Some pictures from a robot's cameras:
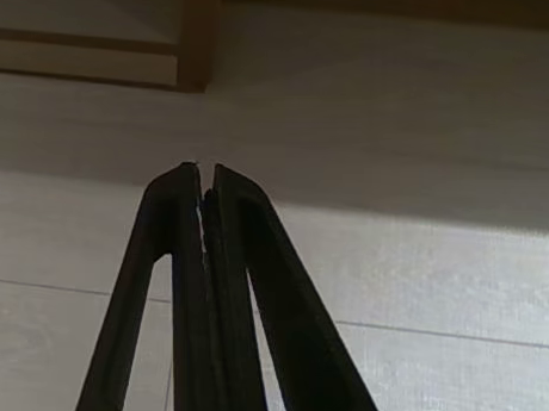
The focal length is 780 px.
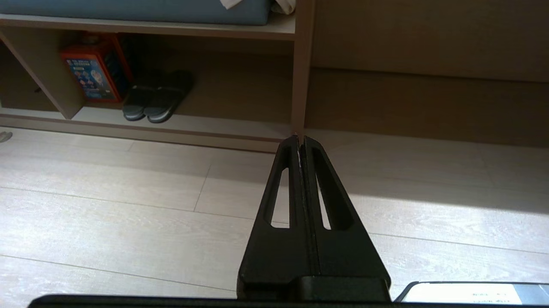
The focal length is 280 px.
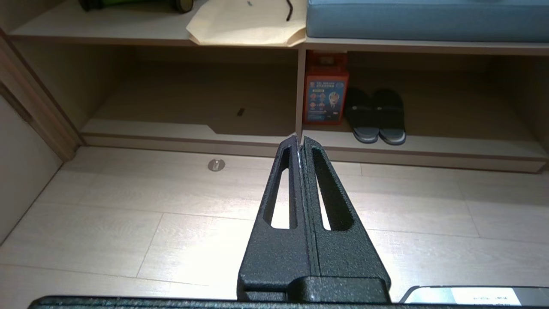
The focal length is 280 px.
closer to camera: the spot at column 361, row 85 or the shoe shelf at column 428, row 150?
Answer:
shoe shelf at column 428, row 150
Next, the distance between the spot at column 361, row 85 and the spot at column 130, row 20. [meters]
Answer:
0.844
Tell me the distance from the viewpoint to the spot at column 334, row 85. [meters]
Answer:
0.878
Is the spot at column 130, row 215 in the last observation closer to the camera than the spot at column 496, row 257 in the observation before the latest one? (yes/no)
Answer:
no
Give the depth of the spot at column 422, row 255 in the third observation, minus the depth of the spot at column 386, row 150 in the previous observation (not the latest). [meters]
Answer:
-0.206
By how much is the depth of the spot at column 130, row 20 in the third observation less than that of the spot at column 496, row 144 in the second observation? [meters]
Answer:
0.183
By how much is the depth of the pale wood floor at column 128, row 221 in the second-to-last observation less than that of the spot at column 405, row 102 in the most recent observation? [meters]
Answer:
0.257
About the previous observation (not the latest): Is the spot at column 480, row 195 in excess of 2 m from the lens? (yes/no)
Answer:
no
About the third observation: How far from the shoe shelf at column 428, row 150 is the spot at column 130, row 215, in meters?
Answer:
0.962
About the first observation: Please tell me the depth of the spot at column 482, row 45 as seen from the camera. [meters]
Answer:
0.943
